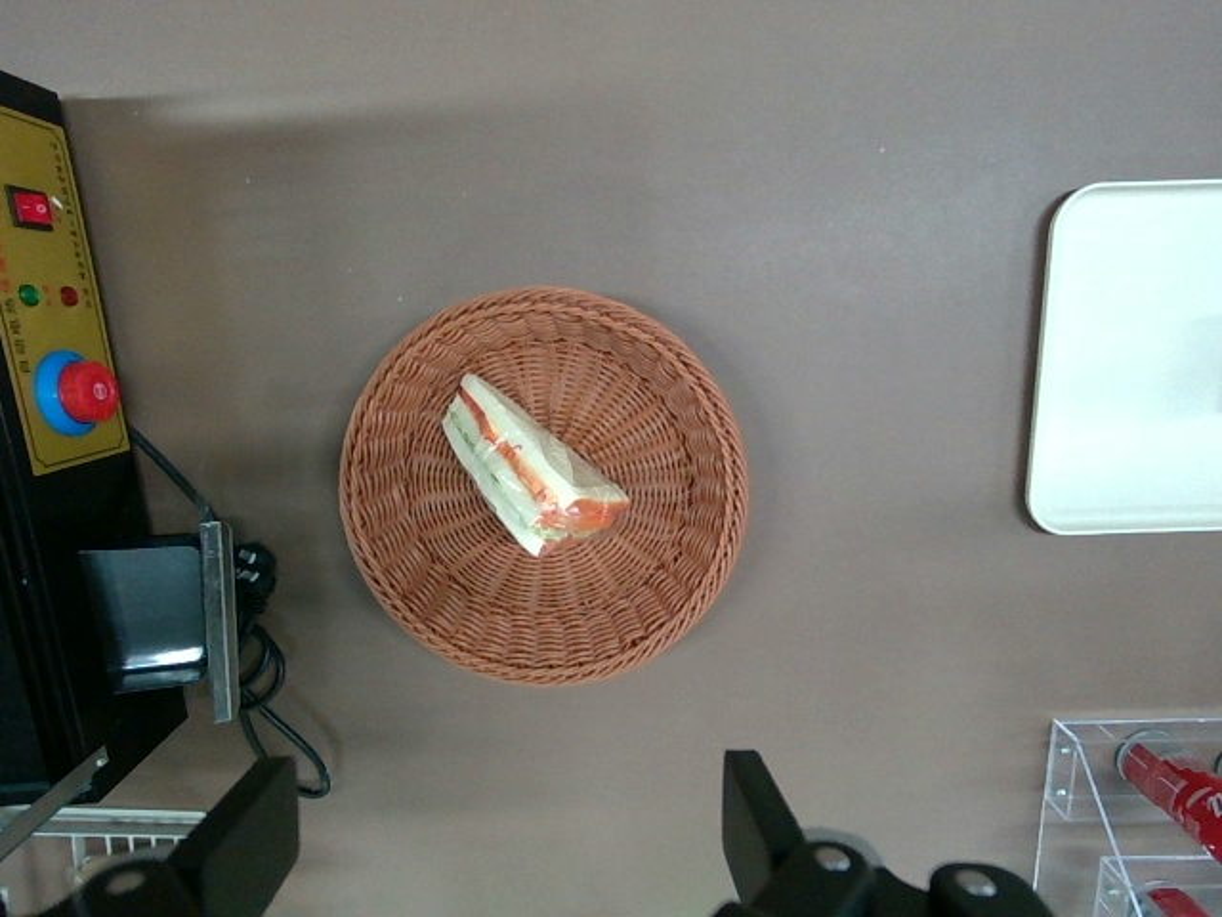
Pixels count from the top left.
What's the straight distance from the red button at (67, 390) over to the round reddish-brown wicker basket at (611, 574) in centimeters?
40.0cm
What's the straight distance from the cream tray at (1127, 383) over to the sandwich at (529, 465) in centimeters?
46.0cm
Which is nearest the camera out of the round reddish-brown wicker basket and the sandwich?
the sandwich
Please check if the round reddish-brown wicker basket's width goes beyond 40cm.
no
